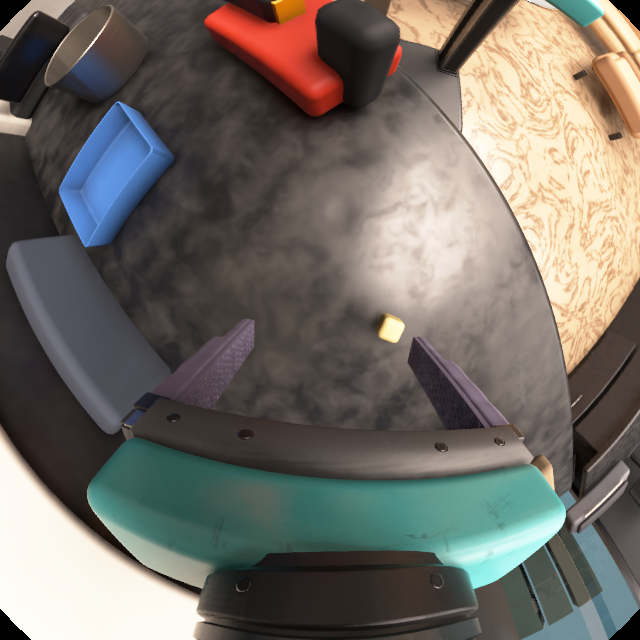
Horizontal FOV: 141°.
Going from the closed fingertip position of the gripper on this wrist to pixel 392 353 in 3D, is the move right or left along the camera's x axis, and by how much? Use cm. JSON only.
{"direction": "right", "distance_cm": 7.8}

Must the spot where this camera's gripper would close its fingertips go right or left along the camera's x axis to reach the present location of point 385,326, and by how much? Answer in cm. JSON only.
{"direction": "right", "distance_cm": 5.9}

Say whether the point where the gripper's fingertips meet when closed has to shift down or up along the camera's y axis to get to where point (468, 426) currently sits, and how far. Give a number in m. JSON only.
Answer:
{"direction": "down", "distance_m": 0.033}

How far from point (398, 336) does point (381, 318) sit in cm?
2.8

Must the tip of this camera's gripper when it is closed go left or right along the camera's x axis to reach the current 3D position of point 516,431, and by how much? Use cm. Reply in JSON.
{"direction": "right", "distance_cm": 7.5}

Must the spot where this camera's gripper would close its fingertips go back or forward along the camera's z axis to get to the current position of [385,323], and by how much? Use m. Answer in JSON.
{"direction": "forward", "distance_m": 0.063}

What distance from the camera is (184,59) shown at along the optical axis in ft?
0.640

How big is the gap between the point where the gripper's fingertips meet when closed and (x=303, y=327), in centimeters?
10.0

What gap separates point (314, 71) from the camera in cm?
16.3

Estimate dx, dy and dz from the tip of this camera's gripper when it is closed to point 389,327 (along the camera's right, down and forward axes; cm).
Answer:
(6.4, -1.0, 6.3)

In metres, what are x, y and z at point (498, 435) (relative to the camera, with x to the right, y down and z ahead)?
(0.063, 0.041, 0.070)

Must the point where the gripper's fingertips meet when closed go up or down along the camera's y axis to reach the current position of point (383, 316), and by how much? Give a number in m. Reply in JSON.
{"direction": "up", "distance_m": 0.022}

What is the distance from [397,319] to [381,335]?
0.025 metres

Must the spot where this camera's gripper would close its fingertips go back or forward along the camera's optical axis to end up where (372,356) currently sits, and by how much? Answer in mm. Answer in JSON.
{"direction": "forward", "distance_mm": 102}

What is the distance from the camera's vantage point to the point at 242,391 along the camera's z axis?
33.2 cm

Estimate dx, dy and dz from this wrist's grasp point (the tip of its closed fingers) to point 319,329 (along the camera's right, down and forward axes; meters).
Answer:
(-0.011, -0.007, 0.095)

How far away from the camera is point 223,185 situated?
25.6 cm

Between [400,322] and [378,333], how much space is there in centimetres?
2.7

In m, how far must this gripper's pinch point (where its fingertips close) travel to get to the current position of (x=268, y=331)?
0.122

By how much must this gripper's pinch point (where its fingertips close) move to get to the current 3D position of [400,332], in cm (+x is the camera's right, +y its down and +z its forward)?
(7.7, -0.4, 6.5)
